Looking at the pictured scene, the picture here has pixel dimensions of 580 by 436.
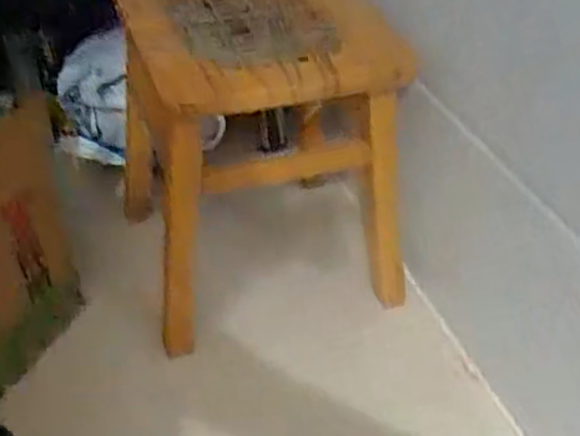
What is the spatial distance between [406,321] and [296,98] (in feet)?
1.179

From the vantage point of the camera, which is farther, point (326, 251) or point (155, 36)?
point (326, 251)

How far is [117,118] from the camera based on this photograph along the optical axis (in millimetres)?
1142

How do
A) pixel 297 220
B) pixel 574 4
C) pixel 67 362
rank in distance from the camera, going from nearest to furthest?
pixel 574 4 → pixel 67 362 → pixel 297 220

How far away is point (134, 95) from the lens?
108.1cm

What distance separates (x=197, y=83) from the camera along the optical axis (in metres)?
0.997

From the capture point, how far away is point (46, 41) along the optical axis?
4.693 feet

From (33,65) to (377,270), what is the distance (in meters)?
0.903

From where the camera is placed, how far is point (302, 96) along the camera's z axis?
81.0 centimetres

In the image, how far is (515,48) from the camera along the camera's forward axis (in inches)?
33.69

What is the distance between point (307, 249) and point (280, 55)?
348 mm

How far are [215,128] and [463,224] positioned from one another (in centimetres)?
41.7

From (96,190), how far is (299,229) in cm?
34.7

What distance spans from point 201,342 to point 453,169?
1.326ft

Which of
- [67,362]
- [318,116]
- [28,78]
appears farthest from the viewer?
[28,78]

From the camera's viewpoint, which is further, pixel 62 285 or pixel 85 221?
pixel 85 221

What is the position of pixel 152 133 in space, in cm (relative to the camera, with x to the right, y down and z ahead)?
(-20.8, -12.8, 111.5)

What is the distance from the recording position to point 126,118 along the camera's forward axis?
1129mm

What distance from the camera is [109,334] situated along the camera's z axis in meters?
1.065

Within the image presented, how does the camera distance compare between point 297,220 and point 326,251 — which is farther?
point 297,220

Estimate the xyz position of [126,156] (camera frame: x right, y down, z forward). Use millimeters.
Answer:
(-261, -97, 1174)

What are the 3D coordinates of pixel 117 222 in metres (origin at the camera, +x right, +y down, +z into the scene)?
(-0.289, 0.009, 1.233)

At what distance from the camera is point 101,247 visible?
1.260 metres
